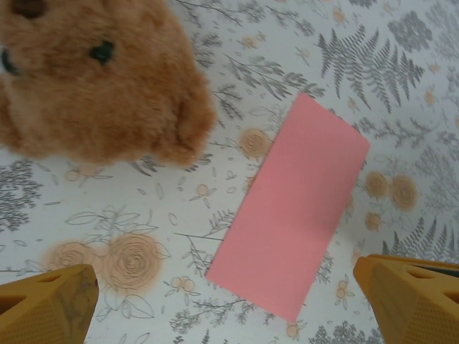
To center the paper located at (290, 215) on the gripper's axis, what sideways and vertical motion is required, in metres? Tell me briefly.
Move 0.056m to the right and 0.078m down.
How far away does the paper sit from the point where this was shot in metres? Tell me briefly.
Approximately 0.263m.
